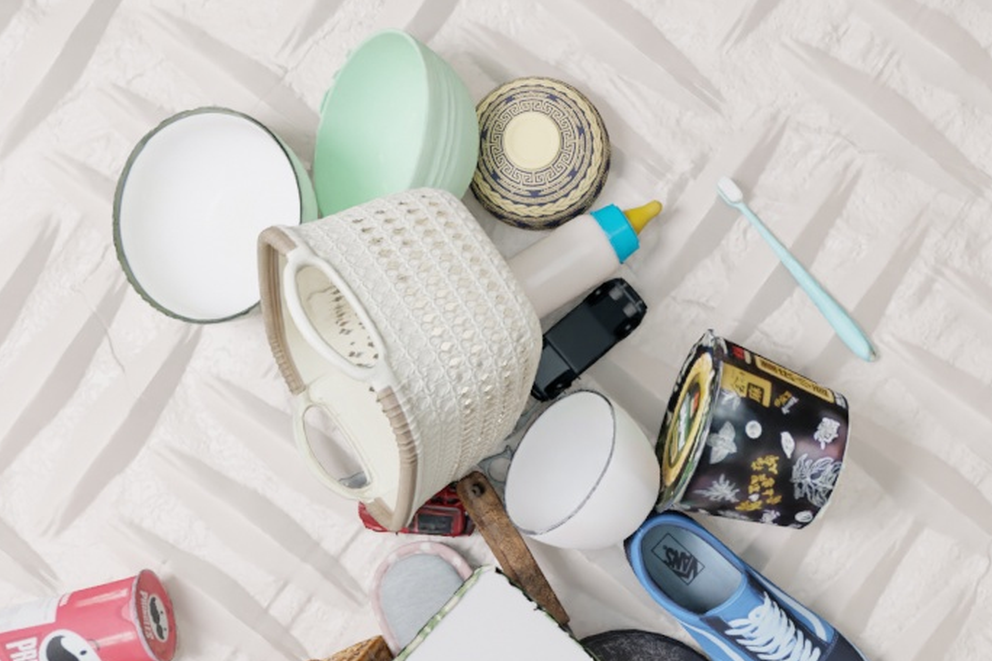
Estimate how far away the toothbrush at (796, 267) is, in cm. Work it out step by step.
Edges: (719, 179), (873, 360)
Physical size across the view ≈ 17.9 cm
Apparent size = √((873 − 719)² + (360 − 179)²) = 238 px
Focal length ≈ 1330 px
Depth = focal length × physical size / apparent size = 1330 × 17.9 / 238 = 100.0 cm
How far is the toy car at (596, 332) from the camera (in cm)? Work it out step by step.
Edges: (531, 395), (642, 298)
Physical size across the view ≈ 11.0 cm
Apparent size = √((642 − 531)² + (395 − 298)²) = 147 px
Depth = focal length × physical size / apparent size = 1330 × 11.0 / 147 = 99.5 cm
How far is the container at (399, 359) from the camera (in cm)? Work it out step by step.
Edges: (317, 218), (406, 525)
Physical size across the view ≈ 21.6 cm
Apparent size = √((406 − 317)² + (525 − 218)²) = 320 px
Depth = focal length × physical size / apparent size = 1330 × 21.6 / 320 = 89.8 cm
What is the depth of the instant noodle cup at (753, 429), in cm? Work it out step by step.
Edges: (719, 336), (720, 517)
Physical size across the view ≈ 13.1 cm
Apparent size = √((720 − 719)² + (517 − 336)²) = 181 px
Depth = focal length × physical size / apparent size = 1330 × 13.1 / 181 = 96.3 cm
